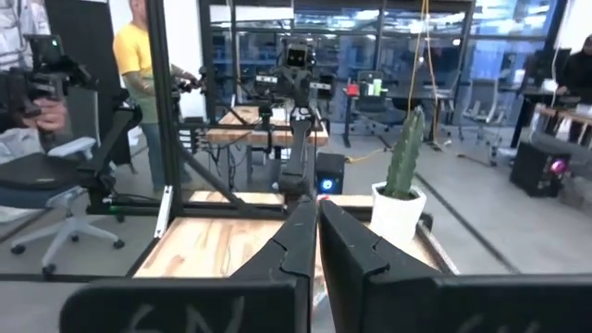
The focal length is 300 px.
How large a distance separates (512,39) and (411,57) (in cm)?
147.4

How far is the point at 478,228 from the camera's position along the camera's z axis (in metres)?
2.479

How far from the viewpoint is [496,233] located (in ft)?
7.916

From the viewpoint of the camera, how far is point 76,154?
1746 millimetres

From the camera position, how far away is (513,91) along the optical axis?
3986 millimetres

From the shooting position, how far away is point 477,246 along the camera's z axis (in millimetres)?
2240

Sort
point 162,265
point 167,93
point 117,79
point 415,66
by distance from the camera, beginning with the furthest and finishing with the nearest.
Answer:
point 415,66 > point 117,79 > point 167,93 > point 162,265

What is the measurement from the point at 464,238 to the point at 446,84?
11.331 feet

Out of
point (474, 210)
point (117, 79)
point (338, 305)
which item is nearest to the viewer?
point (338, 305)

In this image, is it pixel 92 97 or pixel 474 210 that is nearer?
pixel 92 97

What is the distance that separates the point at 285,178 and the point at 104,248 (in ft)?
5.989

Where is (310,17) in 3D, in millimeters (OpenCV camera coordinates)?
(264, -2386, 4902)

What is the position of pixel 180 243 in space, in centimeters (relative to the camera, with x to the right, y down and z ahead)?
(-30.5, 21.7, 80.8)

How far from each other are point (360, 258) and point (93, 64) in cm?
355.3

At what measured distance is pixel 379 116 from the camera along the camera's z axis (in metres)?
5.203

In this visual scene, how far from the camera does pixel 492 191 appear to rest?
3.174m

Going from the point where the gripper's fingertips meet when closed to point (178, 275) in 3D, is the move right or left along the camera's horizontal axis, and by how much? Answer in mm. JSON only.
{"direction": "left", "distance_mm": 277}

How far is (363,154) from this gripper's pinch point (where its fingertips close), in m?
4.204

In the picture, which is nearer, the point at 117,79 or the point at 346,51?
the point at 117,79

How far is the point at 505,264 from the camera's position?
6.737 feet

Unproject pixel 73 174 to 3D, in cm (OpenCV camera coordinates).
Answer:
(-132.6, 6.8, 179.2)

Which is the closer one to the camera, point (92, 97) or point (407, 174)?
point (407, 174)

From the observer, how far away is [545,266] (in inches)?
80.61

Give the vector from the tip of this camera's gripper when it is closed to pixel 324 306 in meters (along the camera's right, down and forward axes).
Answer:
(0.051, 0.276, 0.506)

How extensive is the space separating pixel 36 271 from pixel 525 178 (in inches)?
169.46

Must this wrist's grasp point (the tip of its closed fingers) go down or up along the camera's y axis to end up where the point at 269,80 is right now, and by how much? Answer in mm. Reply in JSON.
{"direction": "up", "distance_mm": 205}

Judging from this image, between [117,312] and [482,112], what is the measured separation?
578.1 cm
